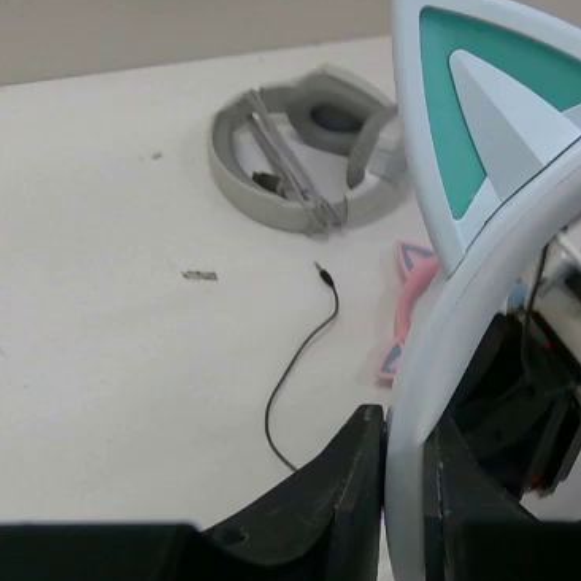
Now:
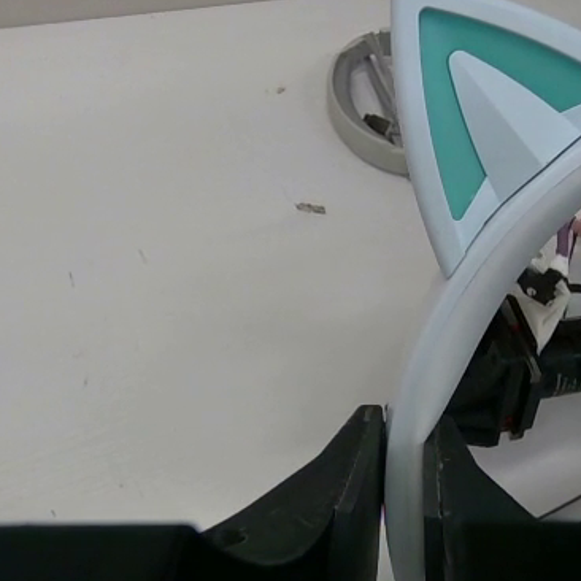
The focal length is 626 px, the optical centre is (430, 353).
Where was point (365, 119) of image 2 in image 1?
[254, 178]
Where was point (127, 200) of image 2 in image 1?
out of view
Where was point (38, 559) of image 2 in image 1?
on the gripper
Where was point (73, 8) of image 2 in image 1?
out of view
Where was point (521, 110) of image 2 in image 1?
moved
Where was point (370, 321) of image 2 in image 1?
[280, 391]
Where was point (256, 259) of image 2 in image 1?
[139, 337]
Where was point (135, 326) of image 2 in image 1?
out of view
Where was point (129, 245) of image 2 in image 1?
out of view
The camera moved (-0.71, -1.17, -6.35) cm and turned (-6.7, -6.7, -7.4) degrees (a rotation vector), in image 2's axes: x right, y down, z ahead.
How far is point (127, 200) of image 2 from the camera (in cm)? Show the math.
Match in image 1: out of view, so can't triangulate
Depth by eye ≈ 60.7 cm
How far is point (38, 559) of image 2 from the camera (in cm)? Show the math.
Match in image 1: it moves with the camera, so can't triangulate
Depth by eye ≈ 3.3 cm
